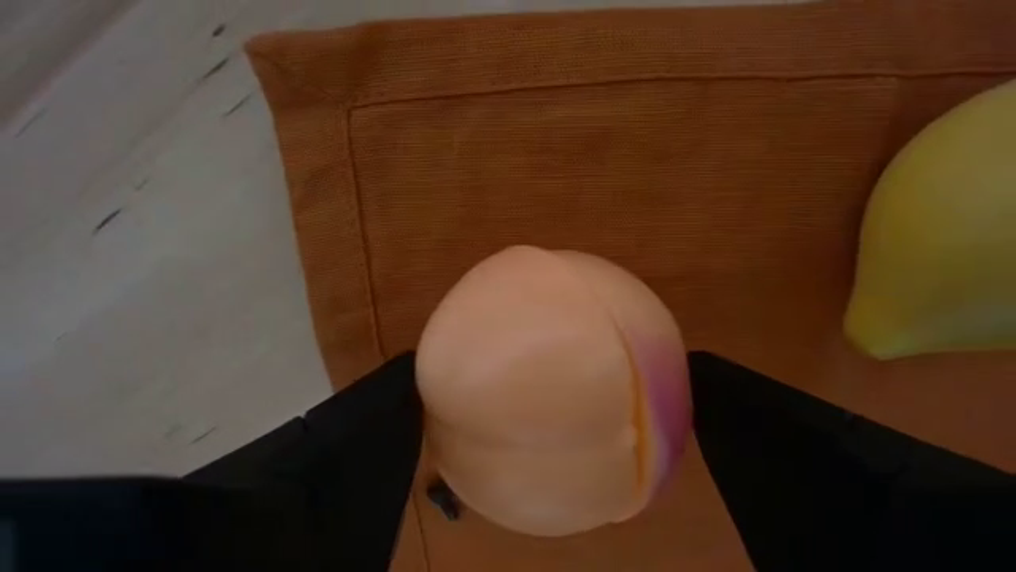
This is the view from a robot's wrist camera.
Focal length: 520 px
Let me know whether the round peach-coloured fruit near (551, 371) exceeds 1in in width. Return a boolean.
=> True
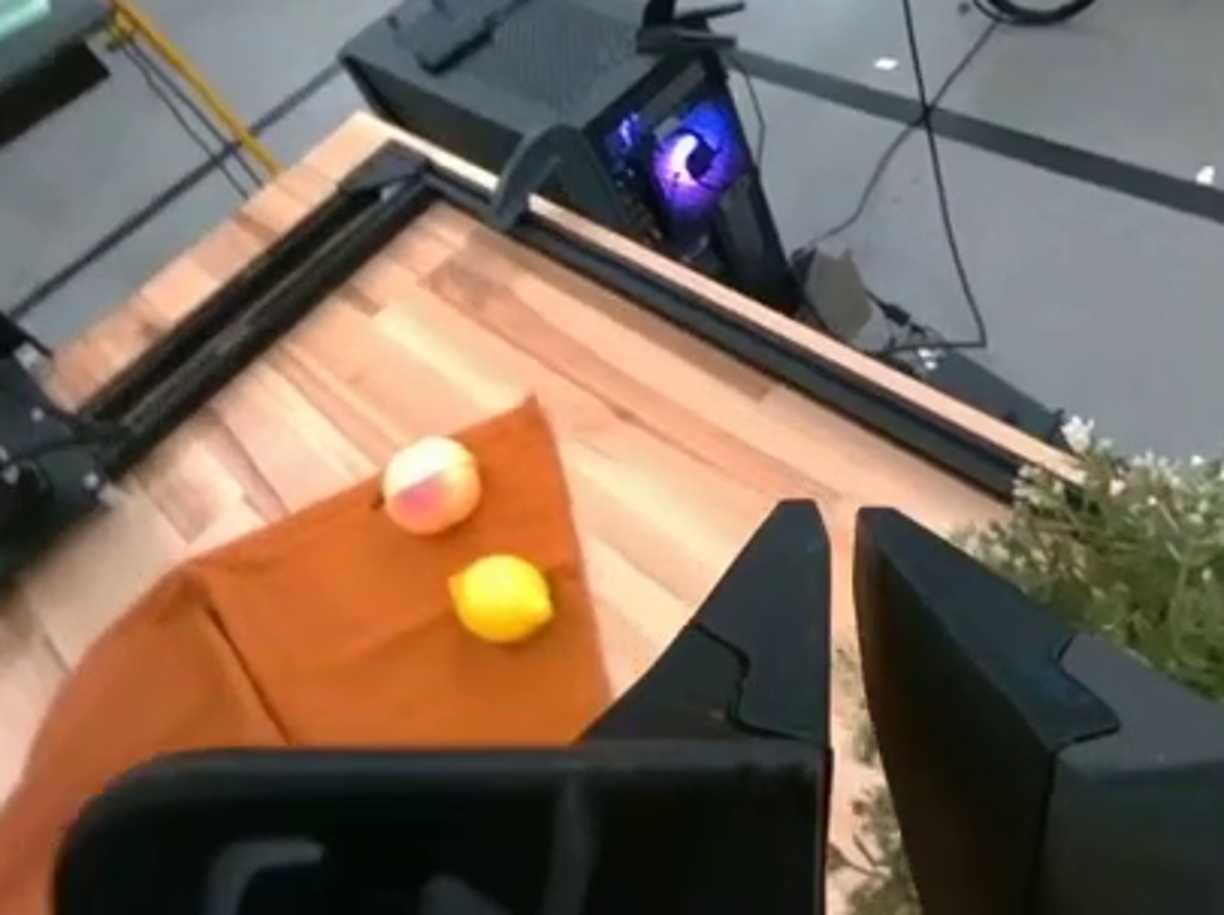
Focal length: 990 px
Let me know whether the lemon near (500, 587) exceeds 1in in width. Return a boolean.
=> True
